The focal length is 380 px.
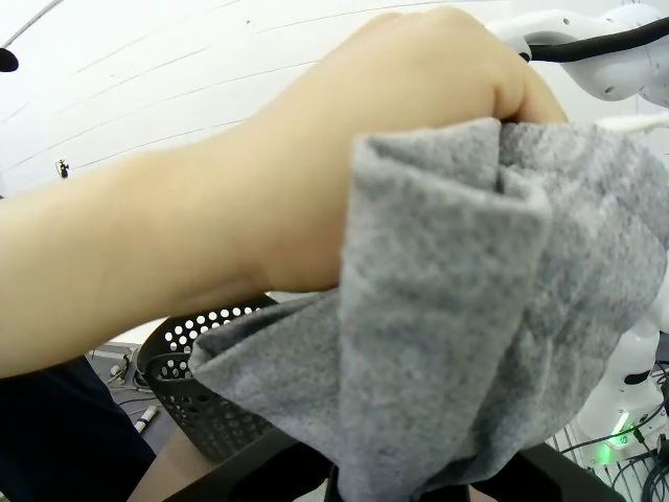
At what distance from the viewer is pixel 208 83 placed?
1.689 meters

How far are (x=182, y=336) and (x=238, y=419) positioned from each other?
0.653 feet

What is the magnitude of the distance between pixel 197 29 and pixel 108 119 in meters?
0.748

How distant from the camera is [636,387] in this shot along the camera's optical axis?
49.4cm

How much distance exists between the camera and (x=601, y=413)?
545 millimetres

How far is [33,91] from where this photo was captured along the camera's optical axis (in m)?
1.844

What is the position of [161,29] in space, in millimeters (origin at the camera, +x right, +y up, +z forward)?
(-922, 1212, 1623)

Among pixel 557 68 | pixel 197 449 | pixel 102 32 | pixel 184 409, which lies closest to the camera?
pixel 184 409

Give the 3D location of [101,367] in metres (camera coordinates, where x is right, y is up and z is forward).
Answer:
(-1.703, -0.816, 2.335)

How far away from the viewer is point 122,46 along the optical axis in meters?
1.677

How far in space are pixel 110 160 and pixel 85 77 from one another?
58.0 cm

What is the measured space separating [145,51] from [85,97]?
530 mm

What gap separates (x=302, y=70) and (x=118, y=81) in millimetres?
1098

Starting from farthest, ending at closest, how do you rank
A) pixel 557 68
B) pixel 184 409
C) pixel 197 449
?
pixel 557 68
pixel 197 449
pixel 184 409

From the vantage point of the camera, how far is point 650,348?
1.538 ft

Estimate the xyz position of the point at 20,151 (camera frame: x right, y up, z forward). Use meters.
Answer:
(-2.323, 0.780, 2.028)

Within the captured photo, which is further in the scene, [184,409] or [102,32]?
[102,32]

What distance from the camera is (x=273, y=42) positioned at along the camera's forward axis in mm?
1583

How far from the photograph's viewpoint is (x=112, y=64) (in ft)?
5.642

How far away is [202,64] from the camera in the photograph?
1663mm

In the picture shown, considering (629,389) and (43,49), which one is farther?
(43,49)

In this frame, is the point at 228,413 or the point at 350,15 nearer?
the point at 228,413

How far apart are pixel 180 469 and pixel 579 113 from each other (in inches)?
73.83
